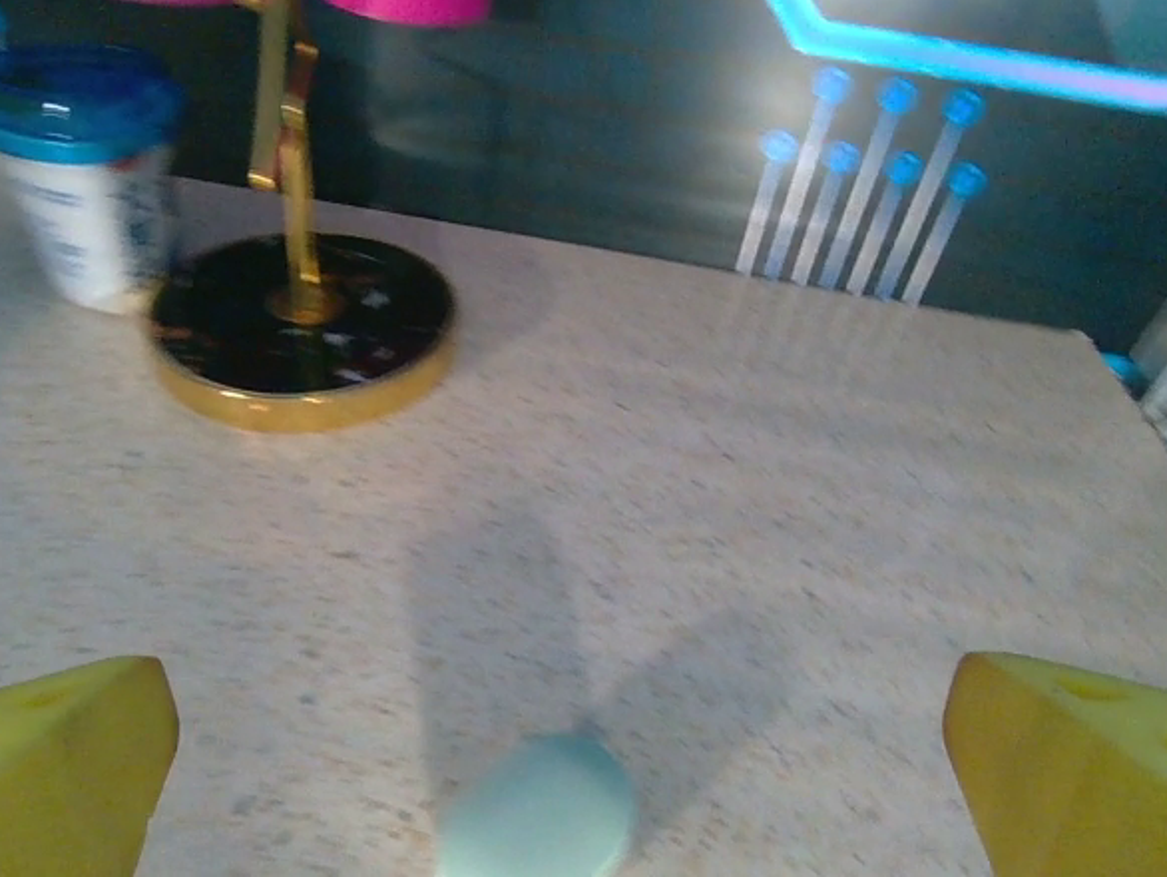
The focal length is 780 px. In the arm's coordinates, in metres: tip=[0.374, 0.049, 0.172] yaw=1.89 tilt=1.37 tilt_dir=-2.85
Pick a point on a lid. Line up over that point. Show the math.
Lid: pixel (50, 104)
Spot straight below the gripper: below the image
Gap right in the image ≈ -0.220 m
Gap up in the image ≈ 0.301 m
Image right, in the arm's axes = (cos(yaw), sin(yaw)) = (cos(1.89), sin(1.89)) = (-0.314, 0.949)
Image up, in the arm's axes = (-sin(yaw), cos(yaw)) = (-0.949, -0.314)
Move = gap right × image right + gap up × image up = -0.220 × (-0.314, 0.949) + 0.301 × (-0.949, -0.314) = (-0.217, -0.303) m
Target = tip + move = (0.374, 0.049) + (-0.217, -0.303) = (0.157, -0.254) m
Distance to move = √((-0.217)² + (-0.303)²) = 0.373 m
Lined up before the move (within 0.02 m)? 0.373 ≥ 0.02, so no
